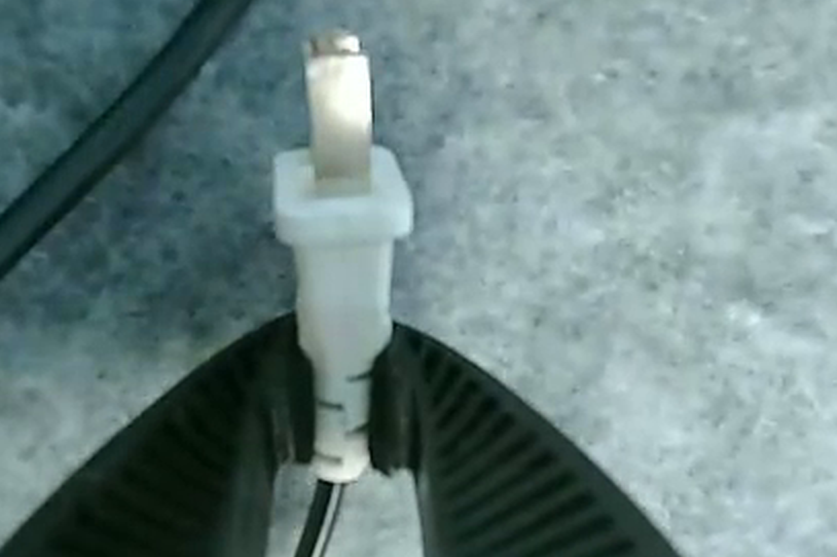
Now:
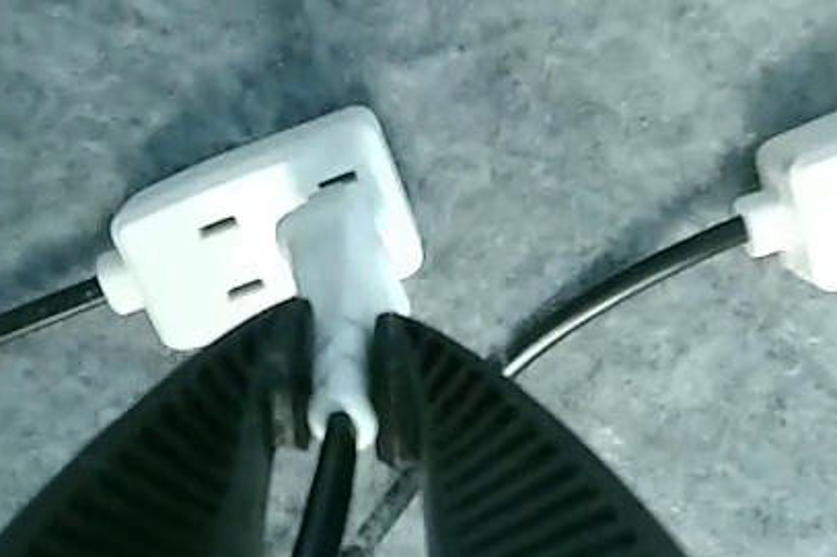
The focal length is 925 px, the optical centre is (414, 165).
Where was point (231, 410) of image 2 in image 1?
on the gripper
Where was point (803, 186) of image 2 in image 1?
out of view
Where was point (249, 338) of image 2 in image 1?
on the gripper
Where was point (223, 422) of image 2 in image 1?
on the gripper
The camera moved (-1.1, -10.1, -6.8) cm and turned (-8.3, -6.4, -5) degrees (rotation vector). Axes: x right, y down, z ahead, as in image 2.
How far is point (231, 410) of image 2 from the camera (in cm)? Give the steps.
Same point in image 1: it moves with the camera, so can't triangulate
Depth by eye ≈ 10.5 cm
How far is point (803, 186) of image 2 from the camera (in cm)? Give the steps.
Same point in image 1: out of view, so can't triangulate
Depth by eye ≈ 16.4 cm
